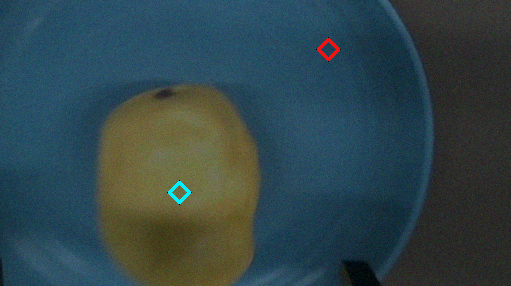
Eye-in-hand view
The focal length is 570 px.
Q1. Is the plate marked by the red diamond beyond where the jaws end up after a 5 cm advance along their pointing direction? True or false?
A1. True

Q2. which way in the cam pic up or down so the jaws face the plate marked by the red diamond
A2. Up

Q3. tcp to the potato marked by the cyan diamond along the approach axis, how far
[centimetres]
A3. 3.6 cm

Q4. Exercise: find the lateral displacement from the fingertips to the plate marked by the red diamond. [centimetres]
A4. Right 5.9 cm

